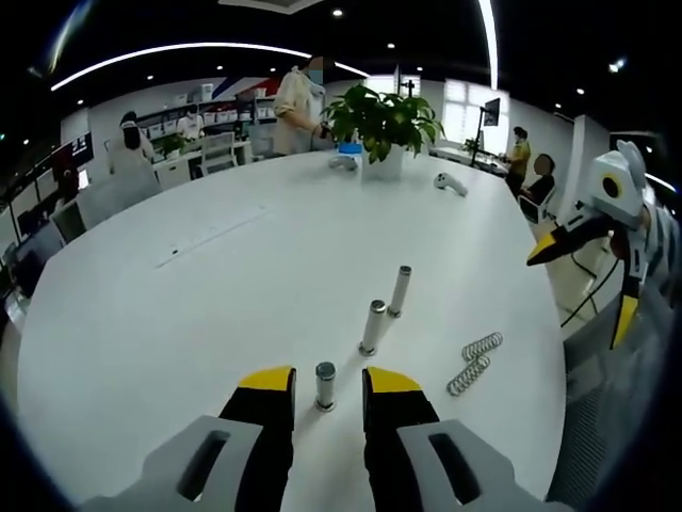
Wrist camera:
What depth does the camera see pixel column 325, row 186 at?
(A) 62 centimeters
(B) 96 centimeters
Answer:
A
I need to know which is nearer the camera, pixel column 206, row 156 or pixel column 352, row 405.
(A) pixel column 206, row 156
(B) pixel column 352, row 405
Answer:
B
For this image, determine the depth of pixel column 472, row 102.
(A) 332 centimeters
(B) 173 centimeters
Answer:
A
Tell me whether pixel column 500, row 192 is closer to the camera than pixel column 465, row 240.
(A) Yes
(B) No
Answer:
B
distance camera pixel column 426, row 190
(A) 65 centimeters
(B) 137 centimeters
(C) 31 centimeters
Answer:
A
